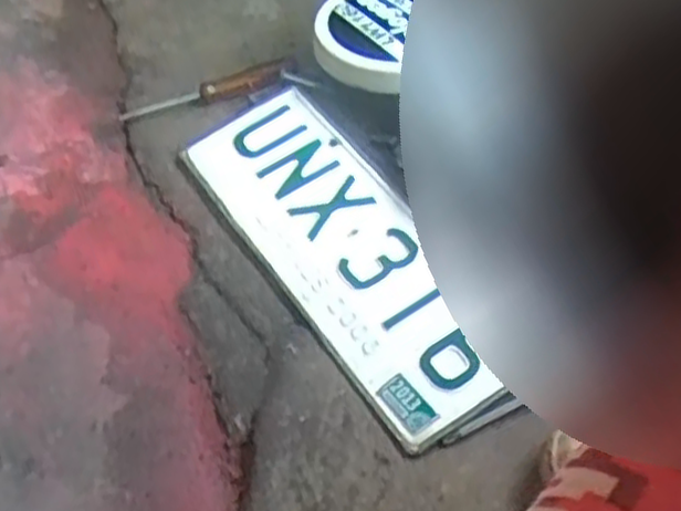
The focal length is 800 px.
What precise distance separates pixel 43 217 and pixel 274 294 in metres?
0.253

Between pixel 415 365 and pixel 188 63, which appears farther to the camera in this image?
pixel 188 63

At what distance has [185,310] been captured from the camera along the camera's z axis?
674 mm

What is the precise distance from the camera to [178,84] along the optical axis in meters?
0.857

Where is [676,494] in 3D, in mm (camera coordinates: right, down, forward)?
(81, 58, 193)

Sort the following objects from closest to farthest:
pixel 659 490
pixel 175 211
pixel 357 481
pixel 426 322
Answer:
1. pixel 659 490
2. pixel 357 481
3. pixel 426 322
4. pixel 175 211

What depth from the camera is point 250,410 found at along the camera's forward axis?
617mm

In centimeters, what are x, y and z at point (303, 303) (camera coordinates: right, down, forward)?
(-3.1, 4.0, 66.4)

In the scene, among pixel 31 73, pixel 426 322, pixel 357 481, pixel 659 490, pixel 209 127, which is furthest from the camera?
pixel 31 73

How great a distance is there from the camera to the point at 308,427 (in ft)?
1.971

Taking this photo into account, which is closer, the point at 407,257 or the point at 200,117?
the point at 407,257

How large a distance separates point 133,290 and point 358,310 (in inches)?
8.01

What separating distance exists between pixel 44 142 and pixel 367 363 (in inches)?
17.06

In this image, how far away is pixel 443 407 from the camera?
0.597 m

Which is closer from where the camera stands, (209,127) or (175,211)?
(175,211)

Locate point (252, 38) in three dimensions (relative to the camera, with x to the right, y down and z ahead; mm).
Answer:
(-96, -238, 875)

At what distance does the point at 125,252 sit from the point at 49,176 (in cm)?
13.3

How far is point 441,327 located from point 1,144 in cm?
50.5

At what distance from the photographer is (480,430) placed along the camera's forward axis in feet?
1.917

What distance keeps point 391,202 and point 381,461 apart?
24.1 cm

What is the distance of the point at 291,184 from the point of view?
2.434 ft

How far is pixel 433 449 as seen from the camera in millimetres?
580

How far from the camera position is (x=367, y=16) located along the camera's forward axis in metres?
0.787
